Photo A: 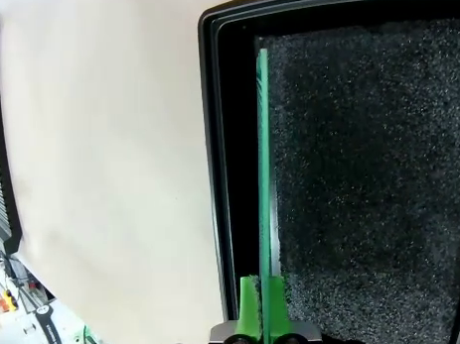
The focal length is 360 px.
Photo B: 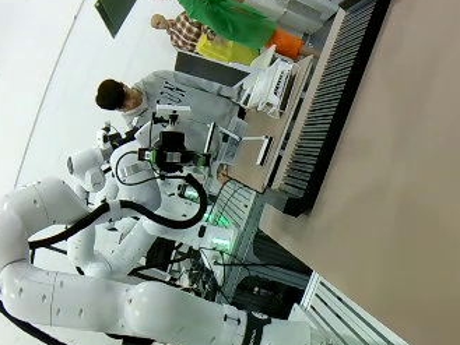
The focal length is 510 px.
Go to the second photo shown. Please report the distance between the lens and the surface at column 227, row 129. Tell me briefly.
Around 3.143 m.
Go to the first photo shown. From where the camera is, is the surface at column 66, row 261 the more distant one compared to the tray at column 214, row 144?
yes
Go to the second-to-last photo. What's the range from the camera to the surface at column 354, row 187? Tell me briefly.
I'd say 0.152 m.
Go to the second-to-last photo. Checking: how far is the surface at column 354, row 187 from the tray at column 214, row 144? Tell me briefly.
Just about 0.071 m.
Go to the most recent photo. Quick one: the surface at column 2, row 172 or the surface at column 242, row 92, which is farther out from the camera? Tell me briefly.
The surface at column 2, row 172, it's more distant.
